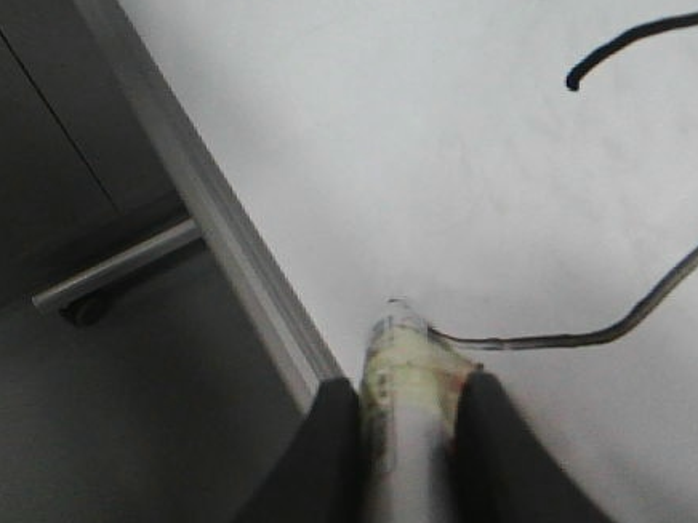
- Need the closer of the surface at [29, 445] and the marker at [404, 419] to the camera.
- The marker at [404, 419]
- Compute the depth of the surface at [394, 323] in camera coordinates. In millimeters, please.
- 211 millimeters
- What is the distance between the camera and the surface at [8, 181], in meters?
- 1.083 meters
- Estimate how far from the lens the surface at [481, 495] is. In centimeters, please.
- 8.8 centimeters
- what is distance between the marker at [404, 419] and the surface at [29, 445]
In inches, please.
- 47.7 inches
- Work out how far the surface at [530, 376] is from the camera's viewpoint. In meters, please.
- 0.183 meters
